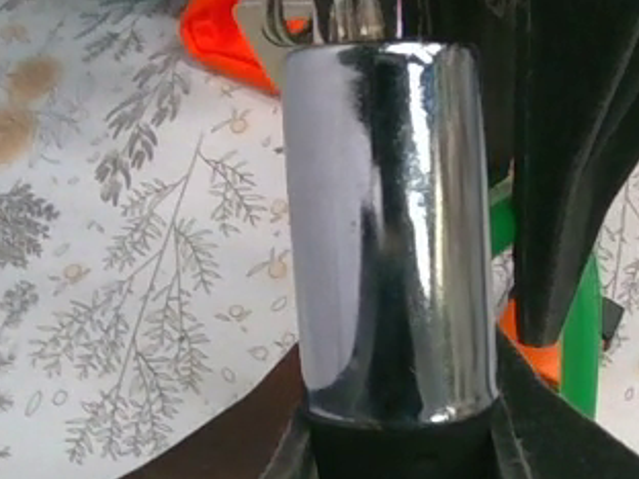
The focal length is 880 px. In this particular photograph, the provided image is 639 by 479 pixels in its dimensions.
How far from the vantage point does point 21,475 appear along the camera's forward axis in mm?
377

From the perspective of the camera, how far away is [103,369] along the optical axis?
0.40 metres

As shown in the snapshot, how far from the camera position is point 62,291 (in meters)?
0.42

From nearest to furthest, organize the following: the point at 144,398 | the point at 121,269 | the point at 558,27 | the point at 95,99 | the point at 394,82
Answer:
the point at 394,82 → the point at 558,27 → the point at 144,398 → the point at 121,269 → the point at 95,99

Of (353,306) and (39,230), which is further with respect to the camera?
(39,230)

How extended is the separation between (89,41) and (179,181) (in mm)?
118

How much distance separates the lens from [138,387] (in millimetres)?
389

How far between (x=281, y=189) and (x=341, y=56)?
0.35m

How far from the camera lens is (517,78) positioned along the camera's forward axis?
12.4cm

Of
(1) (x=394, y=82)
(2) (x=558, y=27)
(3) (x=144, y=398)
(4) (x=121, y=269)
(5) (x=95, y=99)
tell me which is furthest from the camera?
(5) (x=95, y=99)

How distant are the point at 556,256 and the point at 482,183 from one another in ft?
0.17

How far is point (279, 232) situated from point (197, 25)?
13.1cm

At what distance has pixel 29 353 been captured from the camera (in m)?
0.41

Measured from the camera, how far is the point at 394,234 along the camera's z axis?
0.09m

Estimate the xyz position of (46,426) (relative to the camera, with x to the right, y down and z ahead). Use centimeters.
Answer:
(-11.4, 7.9, 38.7)

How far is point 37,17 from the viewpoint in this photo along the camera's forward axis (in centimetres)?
52.1

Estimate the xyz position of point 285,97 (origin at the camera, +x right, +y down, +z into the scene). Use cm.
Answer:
(-0.3, -1.5, 9.1)

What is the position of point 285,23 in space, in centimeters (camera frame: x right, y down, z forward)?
(-0.3, -2.4, 9.7)

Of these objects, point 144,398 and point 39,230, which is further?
point 39,230

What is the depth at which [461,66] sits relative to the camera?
0.279ft

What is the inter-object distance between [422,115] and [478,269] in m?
0.02

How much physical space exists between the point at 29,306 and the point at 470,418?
35.9 cm

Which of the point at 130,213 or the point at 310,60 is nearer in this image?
the point at 310,60
